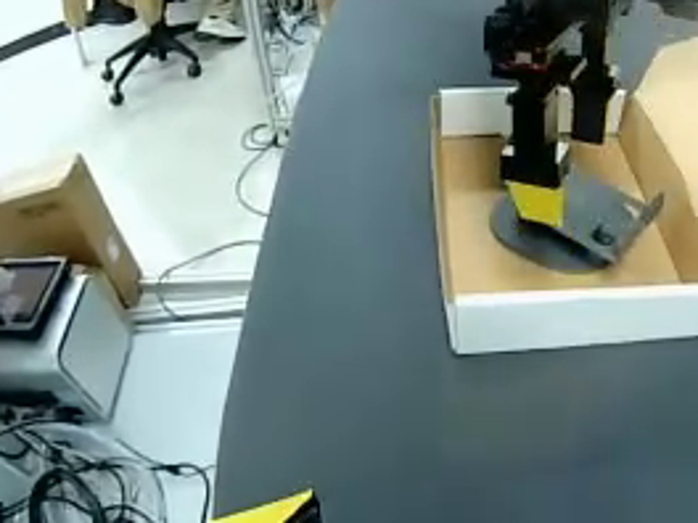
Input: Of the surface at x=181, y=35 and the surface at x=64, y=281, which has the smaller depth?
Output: the surface at x=64, y=281
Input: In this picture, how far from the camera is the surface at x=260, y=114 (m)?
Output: approximately 2.02 metres
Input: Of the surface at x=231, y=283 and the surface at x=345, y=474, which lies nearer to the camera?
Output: the surface at x=345, y=474
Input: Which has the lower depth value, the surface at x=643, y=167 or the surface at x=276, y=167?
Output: the surface at x=643, y=167
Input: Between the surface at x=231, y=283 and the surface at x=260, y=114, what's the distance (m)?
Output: approximately 0.86 metres
